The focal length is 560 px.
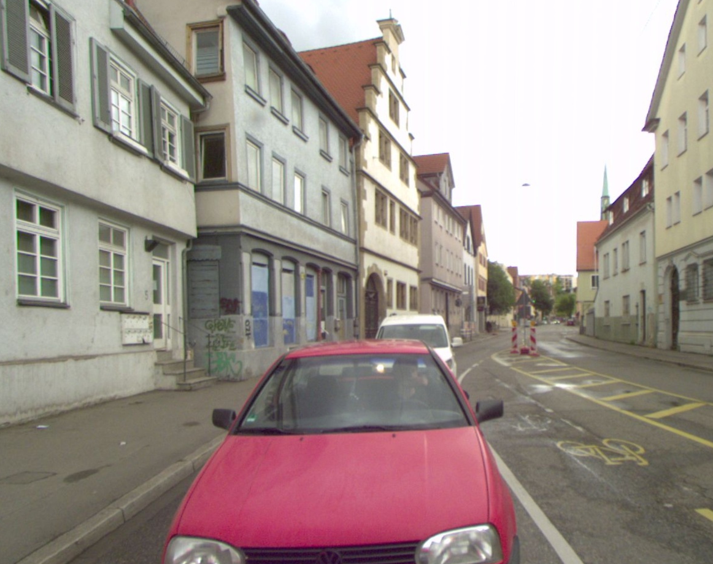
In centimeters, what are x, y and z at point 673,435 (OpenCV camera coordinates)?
(449, 217, 731)

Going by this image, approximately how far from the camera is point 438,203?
129 ft

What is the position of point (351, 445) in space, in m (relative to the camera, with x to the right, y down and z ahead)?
(-0.02, 1.02, 3.40)

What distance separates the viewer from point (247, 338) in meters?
14.6

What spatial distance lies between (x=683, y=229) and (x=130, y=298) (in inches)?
843

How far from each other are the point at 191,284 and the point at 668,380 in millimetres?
12956

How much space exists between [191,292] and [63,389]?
19.2 ft

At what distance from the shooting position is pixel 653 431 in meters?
7.50

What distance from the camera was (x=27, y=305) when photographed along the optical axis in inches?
355

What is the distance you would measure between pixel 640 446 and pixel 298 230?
13.4 m

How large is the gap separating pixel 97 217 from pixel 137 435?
4.41 meters

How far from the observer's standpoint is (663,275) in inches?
998

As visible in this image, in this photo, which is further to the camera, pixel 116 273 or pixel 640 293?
pixel 640 293

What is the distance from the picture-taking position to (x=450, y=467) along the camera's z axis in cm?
293

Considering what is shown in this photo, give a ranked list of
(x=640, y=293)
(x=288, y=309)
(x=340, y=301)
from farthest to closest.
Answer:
1. (x=640, y=293)
2. (x=340, y=301)
3. (x=288, y=309)

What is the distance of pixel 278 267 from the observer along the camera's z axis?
16.8 metres

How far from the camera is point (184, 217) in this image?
542 inches

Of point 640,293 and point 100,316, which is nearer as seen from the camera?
point 100,316

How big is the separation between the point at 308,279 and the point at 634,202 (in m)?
22.4

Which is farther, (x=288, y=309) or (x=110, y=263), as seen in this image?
(x=288, y=309)

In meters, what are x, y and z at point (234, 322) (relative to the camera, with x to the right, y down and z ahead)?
(-3.01, 1.07, 14.58)

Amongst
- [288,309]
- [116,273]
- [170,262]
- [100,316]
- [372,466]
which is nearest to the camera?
[372,466]

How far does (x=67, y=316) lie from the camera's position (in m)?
9.80
